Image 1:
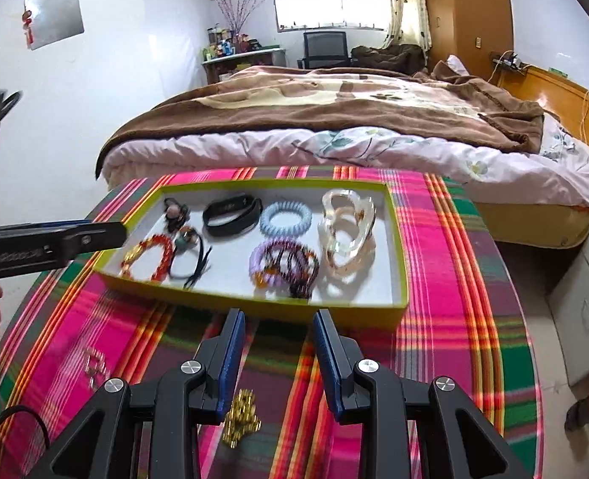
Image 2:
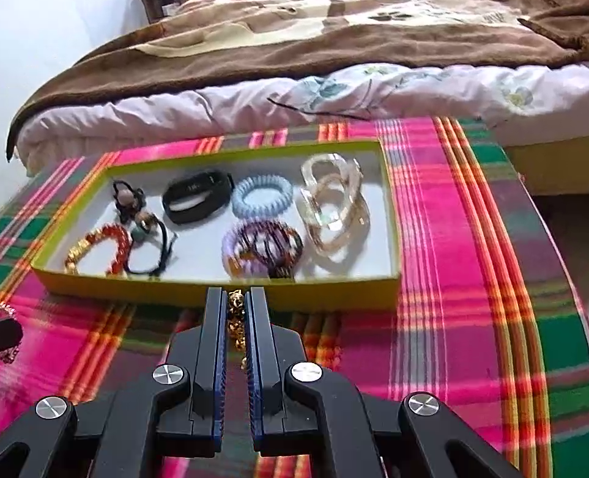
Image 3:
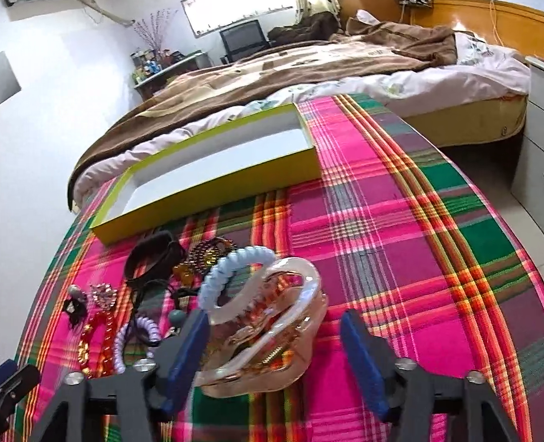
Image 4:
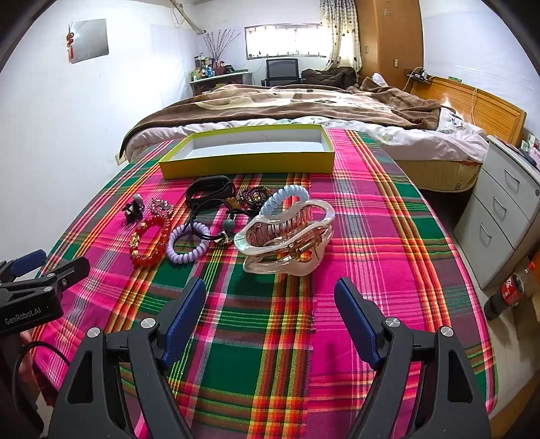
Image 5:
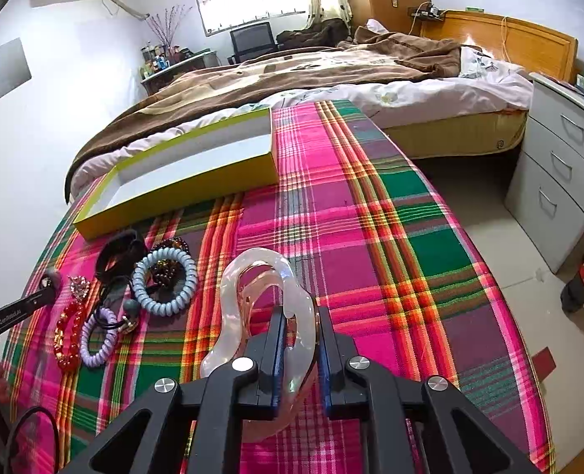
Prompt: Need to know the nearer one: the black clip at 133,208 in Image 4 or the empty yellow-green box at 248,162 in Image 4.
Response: The black clip is in front.

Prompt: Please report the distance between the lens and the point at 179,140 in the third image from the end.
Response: Around 70.5 cm.

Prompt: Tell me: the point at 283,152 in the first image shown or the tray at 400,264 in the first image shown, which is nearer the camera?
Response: The tray at 400,264 in the first image shown is in front.

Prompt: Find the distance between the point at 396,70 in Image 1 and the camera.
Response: 179.8 cm, roughly.

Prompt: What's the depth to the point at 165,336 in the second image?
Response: Its depth is about 23.6 cm.

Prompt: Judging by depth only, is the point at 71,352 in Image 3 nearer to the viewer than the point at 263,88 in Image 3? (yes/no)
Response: Yes.

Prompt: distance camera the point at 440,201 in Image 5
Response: Maybe 18.5 cm.

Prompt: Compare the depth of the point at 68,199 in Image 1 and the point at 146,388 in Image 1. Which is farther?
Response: The point at 68,199 in Image 1 is the farther one.

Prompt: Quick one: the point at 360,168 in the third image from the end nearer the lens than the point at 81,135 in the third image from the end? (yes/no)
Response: Yes.

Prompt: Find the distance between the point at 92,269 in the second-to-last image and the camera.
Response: The camera is 18.0 cm from the point at 92,269 in the second-to-last image.

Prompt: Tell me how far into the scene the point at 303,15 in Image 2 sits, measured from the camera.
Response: Roughly 104.2 cm.

